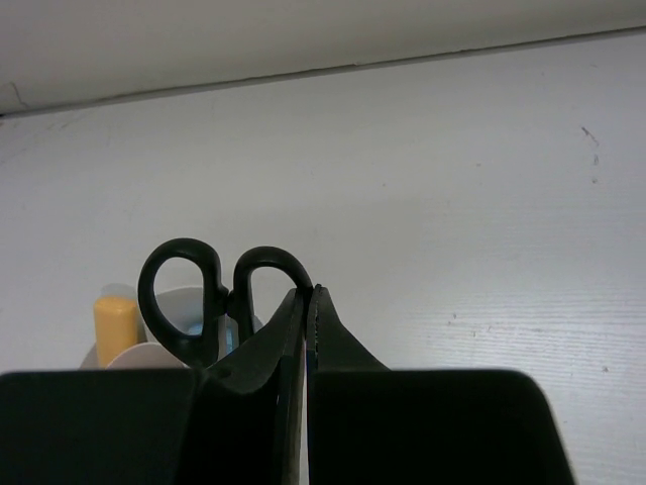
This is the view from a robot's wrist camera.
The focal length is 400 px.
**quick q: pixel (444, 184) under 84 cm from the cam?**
yes

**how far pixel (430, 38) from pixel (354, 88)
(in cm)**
~9.8 cm

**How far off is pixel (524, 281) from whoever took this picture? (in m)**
~0.296 m

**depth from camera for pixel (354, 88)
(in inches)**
~17.3 in

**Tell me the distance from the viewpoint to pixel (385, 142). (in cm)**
~39.3 cm

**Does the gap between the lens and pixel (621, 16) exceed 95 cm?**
no

